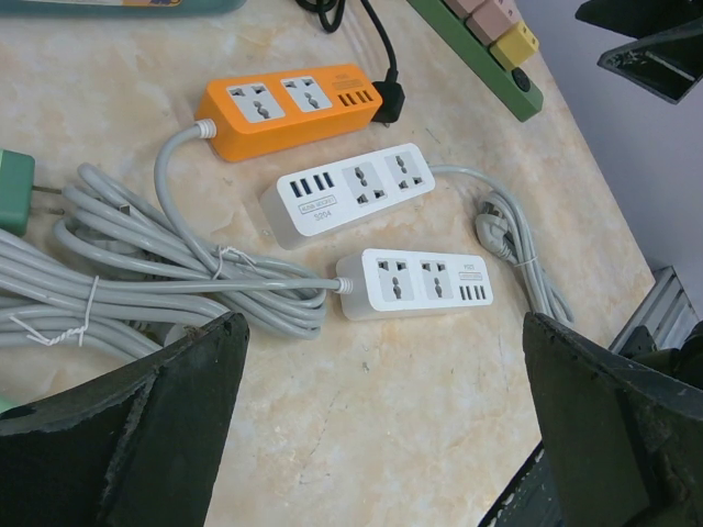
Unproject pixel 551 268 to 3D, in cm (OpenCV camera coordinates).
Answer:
(24.8, 0.6, 57.1)

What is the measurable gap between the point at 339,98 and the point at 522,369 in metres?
0.321

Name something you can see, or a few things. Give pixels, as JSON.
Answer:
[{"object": "grey cables", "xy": [75, 273]}]

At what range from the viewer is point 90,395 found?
8.7 centimetres

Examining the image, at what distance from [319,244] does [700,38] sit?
1.131 ft

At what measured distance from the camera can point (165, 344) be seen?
0.887 ft

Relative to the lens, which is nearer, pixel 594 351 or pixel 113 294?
pixel 594 351

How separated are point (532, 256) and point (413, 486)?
0.266 m

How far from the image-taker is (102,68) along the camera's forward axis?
32.7 centimetres

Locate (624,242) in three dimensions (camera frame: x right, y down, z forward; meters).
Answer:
(0.430, -0.034, 0.716)

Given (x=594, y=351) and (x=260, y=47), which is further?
(x=260, y=47)

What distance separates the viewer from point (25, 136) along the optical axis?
28.8cm

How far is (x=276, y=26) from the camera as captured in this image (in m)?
0.430

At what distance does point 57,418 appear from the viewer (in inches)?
2.85

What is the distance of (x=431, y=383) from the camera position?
0.404m

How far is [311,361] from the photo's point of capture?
34.7 centimetres

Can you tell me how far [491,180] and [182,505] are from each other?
1.598 ft

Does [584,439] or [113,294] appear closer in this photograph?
[584,439]
